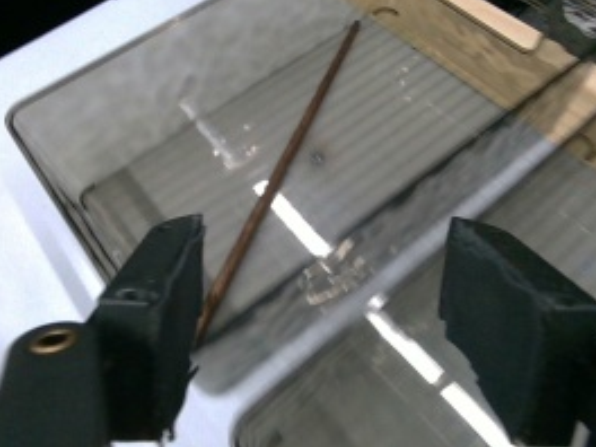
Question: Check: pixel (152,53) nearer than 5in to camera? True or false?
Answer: false

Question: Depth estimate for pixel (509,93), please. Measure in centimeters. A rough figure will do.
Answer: 31cm, roughly.

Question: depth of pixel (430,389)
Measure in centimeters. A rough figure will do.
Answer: Roughly 23cm.

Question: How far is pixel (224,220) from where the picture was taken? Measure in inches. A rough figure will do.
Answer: Estimated at 11in.

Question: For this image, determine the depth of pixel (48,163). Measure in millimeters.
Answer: Its depth is about 252mm.

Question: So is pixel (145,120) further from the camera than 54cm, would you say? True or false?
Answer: false

